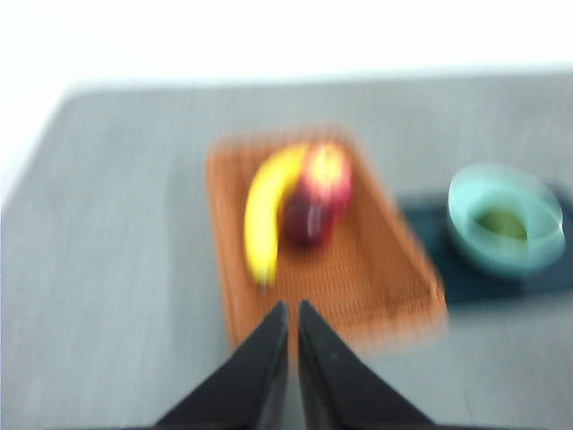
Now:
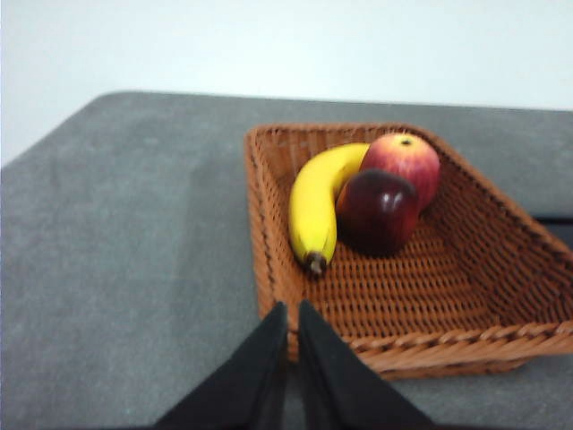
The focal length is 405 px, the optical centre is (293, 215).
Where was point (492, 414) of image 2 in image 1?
[371, 364]
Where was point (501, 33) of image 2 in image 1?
[423, 16]
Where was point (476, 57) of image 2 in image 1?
[403, 39]
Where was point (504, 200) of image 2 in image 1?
[390, 217]
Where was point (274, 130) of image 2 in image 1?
[227, 154]
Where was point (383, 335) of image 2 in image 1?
hidden
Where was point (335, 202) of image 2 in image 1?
[276, 223]
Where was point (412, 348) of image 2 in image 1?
hidden
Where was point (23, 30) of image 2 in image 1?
out of view
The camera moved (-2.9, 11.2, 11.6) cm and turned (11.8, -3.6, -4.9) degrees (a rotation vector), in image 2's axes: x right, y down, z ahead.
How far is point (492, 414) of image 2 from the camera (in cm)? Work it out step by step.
Same point in image 1: (371, 364)
Lens distortion: small
Without the rotation = (371, 364) rotated by (-11.8, 3.6, 4.9) degrees = (389, 479)
Parallax in x = 389 - 492 = -103 px
Pixels from centre = 389 - 293 = 96 px
Depth = (focal length * move right - pixels from centre * move ahead) / parallax = (405 * (-2.9) - 96 * 11.6) / (-103) = (-1174.5 - 1113.6) / (-103) = -2288.1 / (-103) = 22.2 cm
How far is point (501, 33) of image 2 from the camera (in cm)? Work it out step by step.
Same point in image 1: (423, 16)
Lens distortion: small
Without the rotation = (423, 16) rotated by (-11.8, 3.6, 4.9) degrees = (454, 120)
Parallax in y = 120 - 33 = 87 px
Pixels from centre = 120 - 215 = -95 px
Depth = (focal length * move down - pixels from centre * move ahead) / parallax = (405 * 11.2 - (-95) * 11.6) / 87 = (4536 - (-1102)) / 87 = 5638 / 87 = 64.8 cm
